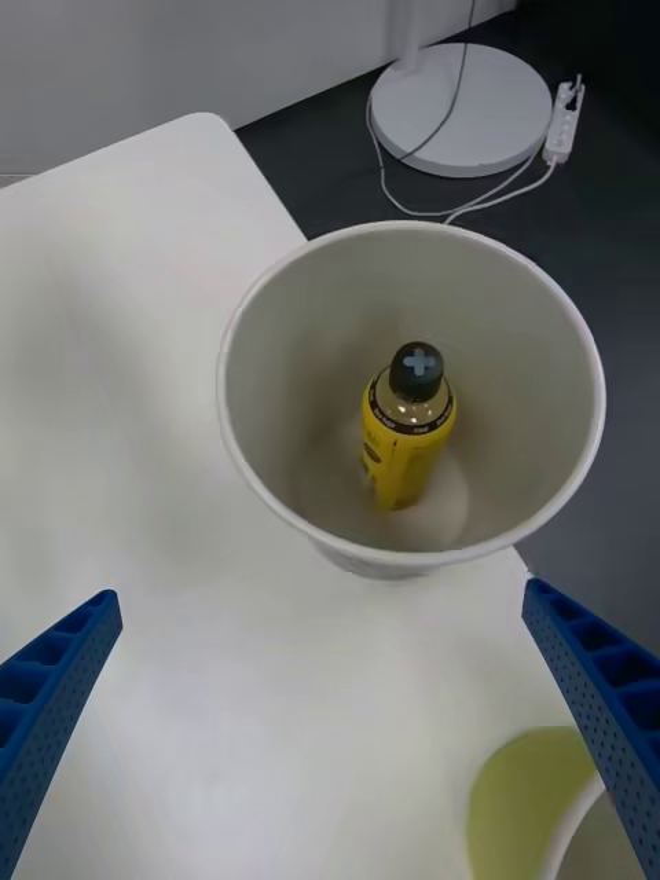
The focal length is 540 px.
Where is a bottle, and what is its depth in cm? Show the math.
Position in the image: (406, 414)
Opposite edges: (363, 425), (453, 425)
Size in the image = 453 − 363 = 90 px
Physical size ≈ 5.8 cm
Distance from the camera = focal length × physical size ÷ size in the image = 540 × 5.8 ÷ 90 = 34.8 cm
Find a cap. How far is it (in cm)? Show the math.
Position in the image: (413, 371)
Opposite edges: (416, 341), (416, 402)
Size in the image = 402 − 341 = 61 px
Physical size ≈ 3.5 cm
Distance from the camera = focal length × physical size ÷ size in the image = 540 × 3.5 ÷ 61 = 31.0 cm
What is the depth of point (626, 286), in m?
1.44
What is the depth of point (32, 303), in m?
0.60
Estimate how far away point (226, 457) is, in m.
0.52
